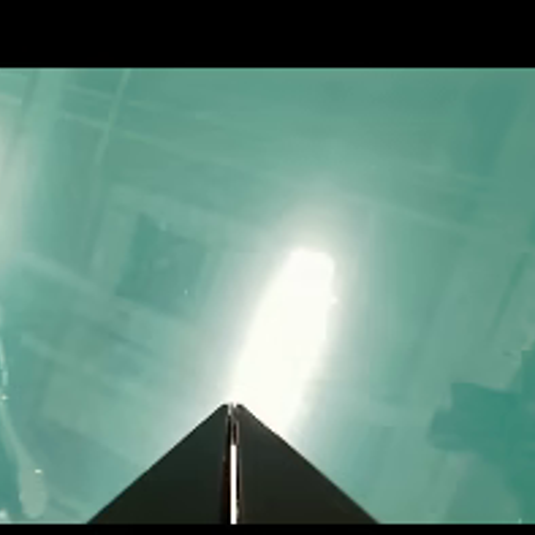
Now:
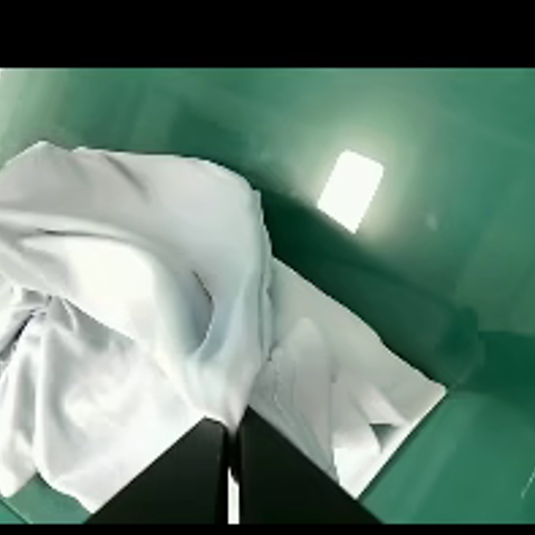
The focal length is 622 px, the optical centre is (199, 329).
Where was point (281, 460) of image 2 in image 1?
on the gripper
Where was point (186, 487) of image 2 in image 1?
on the gripper
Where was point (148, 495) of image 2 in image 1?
on the gripper
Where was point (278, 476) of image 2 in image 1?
on the gripper
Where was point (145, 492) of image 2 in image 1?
on the gripper
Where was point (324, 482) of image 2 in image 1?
on the gripper
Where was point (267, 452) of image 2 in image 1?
on the gripper
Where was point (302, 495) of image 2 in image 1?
on the gripper
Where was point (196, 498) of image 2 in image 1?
on the gripper
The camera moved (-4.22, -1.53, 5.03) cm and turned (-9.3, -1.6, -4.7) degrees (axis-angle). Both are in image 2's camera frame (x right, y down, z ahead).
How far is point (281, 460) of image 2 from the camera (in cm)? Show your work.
Same point in image 1: it moves with the camera, so can't triangulate
Depth ~ 13.1 cm
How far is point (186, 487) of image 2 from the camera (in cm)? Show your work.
Same point in image 1: it moves with the camera, so can't triangulate
Depth ~ 11.7 cm
